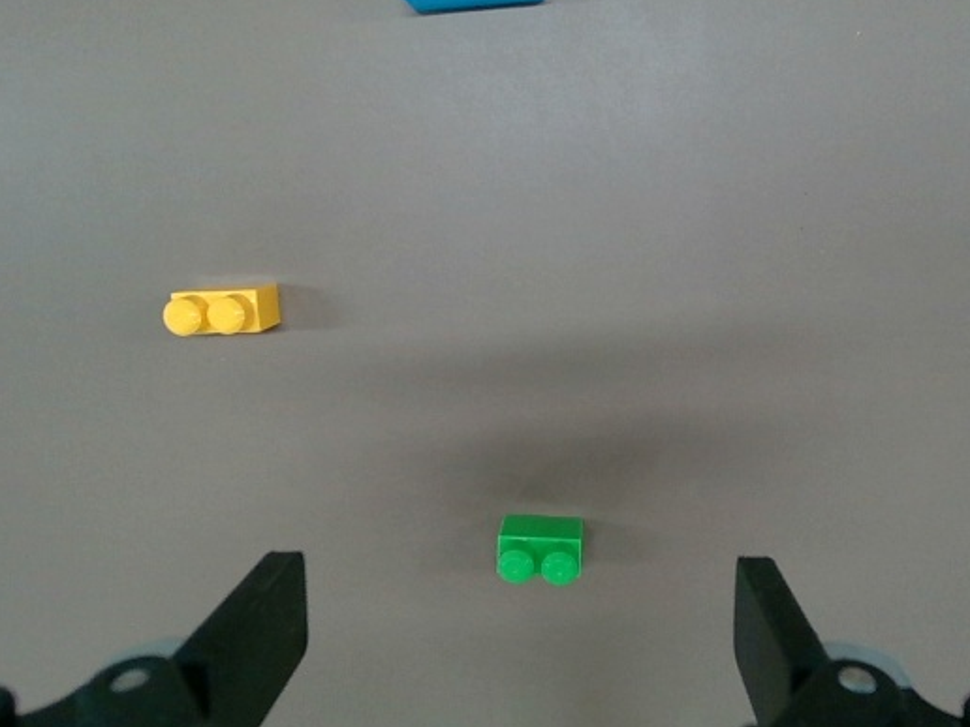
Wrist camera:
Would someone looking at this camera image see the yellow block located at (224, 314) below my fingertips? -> No.
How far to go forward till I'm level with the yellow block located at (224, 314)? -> Approximately 13.5 inches.
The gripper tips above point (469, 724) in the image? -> Yes.
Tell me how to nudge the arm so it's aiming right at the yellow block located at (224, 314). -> Left 9.1 inches, up 0.7 inches.
